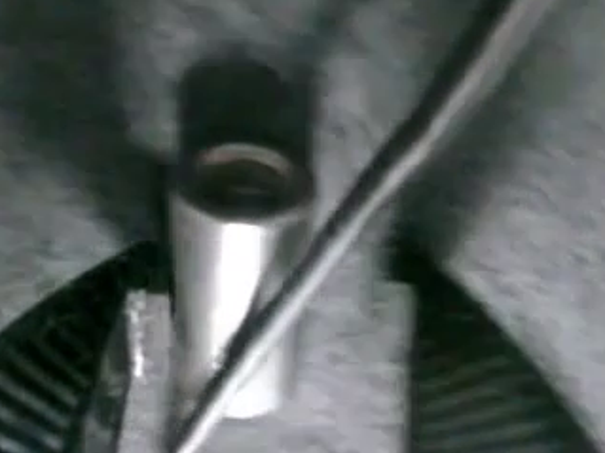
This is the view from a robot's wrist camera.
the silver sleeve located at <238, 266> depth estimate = 10.8 centimetres.
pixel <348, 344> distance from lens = 13.0 centimetres.
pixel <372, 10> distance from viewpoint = 9.7 centimetres.
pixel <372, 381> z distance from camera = 13.5 centimetres.
